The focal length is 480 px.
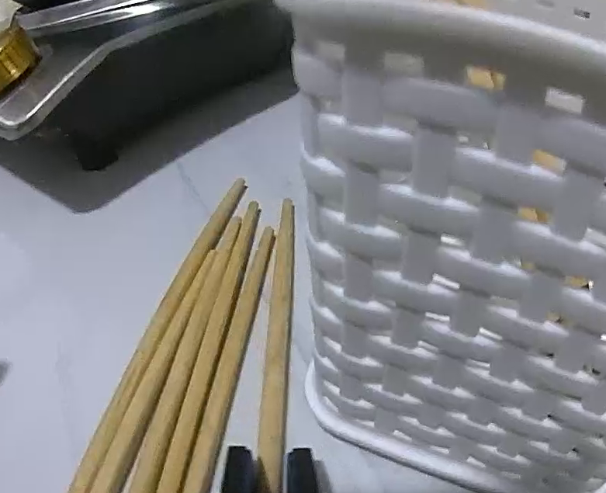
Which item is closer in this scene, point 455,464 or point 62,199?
point 455,464

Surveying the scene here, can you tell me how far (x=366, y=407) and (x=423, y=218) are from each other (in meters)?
0.062

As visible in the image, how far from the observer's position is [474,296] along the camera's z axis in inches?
3.11

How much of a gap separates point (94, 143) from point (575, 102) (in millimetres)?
250

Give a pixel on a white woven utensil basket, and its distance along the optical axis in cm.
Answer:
[529, 280], 7.1 cm

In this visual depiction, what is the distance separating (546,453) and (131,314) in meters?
0.148

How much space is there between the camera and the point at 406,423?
0.372 ft

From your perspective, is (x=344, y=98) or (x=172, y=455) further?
(x=172, y=455)

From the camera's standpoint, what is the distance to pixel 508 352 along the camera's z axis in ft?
0.272

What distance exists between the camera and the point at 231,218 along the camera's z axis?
0.685 feet

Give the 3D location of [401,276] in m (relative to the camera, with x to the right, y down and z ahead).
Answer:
(0.018, 0.005, 0.084)

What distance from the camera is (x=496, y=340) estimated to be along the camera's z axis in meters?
0.083

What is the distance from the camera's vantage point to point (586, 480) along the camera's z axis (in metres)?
0.094

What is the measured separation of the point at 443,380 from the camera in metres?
0.097

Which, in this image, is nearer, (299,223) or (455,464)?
(455,464)

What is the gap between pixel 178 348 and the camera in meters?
0.155

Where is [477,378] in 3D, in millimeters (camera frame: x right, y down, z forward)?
(36, 26, 91)
